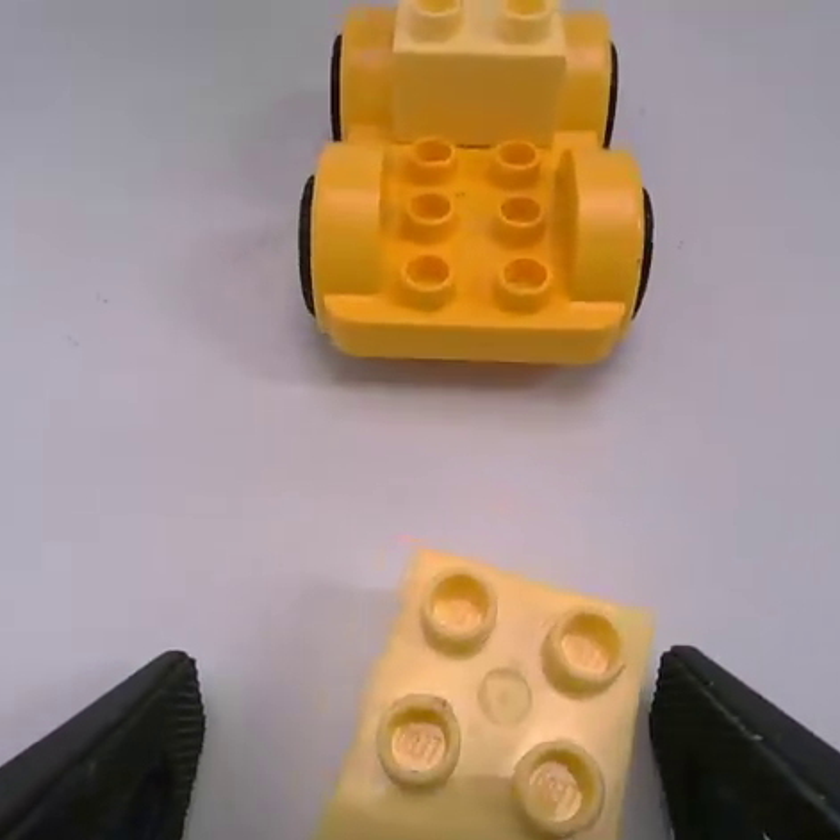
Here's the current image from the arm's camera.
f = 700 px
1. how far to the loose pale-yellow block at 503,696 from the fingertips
0.6 inches
